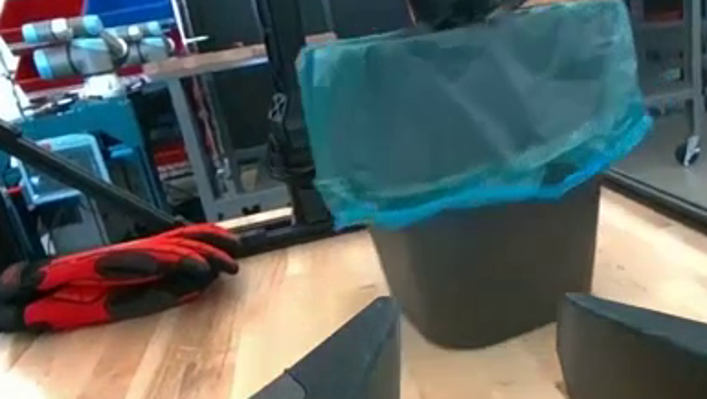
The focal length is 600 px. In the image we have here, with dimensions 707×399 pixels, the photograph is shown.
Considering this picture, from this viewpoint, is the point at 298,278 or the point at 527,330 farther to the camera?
the point at 298,278

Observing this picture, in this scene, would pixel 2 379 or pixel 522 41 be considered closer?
pixel 522 41

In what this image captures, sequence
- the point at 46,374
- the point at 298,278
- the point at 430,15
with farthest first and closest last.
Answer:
1. the point at 298,278
2. the point at 46,374
3. the point at 430,15

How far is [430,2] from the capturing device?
401 millimetres

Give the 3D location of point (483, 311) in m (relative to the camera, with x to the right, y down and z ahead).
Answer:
(0.095, 0.081, 0.422)

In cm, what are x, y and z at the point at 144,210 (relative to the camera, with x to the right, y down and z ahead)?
(-24.8, 1.4, 74.7)

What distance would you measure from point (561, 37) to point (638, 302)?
0.767ft

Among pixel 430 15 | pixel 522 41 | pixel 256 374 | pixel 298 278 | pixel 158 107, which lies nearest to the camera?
pixel 522 41

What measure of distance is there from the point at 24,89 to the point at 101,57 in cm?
37.5

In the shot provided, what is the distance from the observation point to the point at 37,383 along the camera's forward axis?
55.2cm

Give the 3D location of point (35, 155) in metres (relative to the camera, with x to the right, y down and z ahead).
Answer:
(-0.352, -0.049, 0.709)

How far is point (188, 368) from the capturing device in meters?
0.517

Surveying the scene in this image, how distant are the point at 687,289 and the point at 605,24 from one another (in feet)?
0.789

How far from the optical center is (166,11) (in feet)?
10.751

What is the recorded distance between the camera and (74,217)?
2.714 m

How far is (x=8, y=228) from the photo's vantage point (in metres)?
0.724

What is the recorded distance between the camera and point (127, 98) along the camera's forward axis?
8.449 ft

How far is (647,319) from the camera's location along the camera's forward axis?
0.266ft

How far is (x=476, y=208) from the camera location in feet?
1.258

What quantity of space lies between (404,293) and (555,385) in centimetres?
12.6

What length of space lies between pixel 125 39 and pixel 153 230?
231.2cm

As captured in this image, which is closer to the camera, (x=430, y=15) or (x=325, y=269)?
(x=430, y=15)

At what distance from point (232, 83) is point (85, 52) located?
80.3 cm
